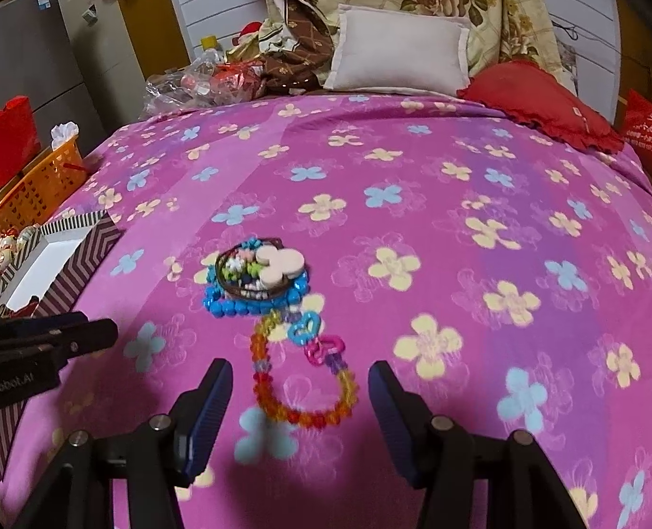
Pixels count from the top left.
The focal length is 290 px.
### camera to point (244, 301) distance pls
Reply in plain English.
Point (244, 301) sits 184 millimeters from the camera.

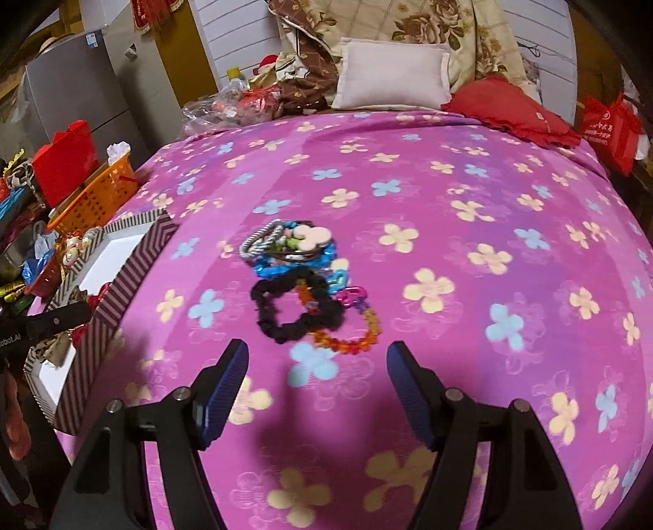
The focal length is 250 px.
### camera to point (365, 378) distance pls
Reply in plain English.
Point (365, 378) sits 148 millimeters from the camera.

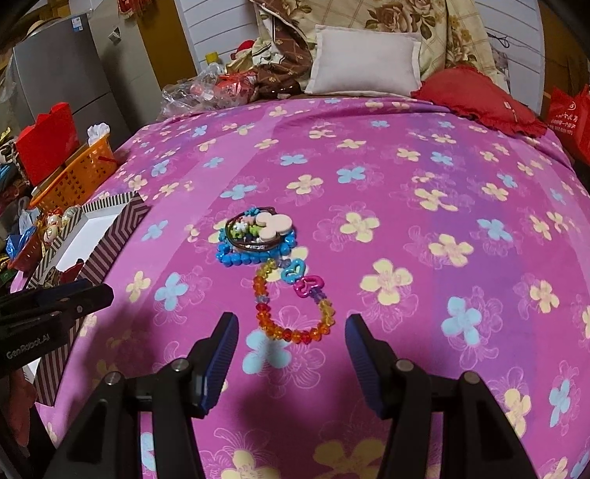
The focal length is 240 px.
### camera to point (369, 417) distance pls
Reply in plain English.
Point (369, 417) sits 109 millimeters from the camera.

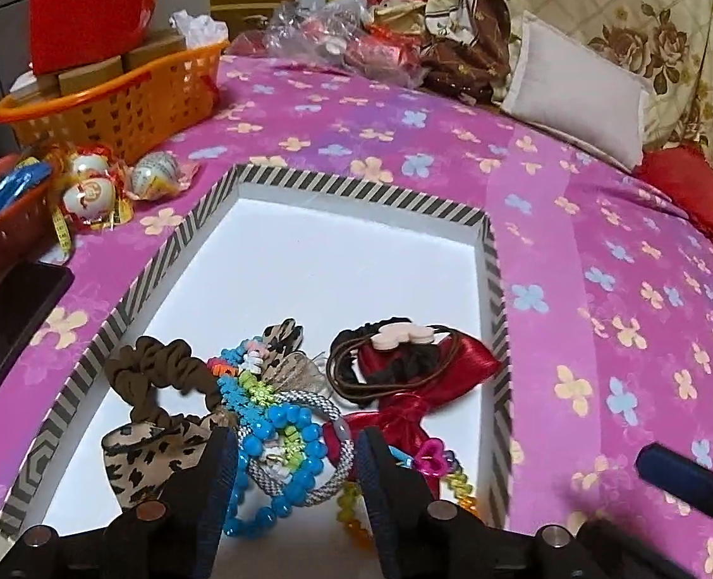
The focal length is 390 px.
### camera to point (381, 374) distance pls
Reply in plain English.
Point (381, 374) sits 203 millimeters from the camera.

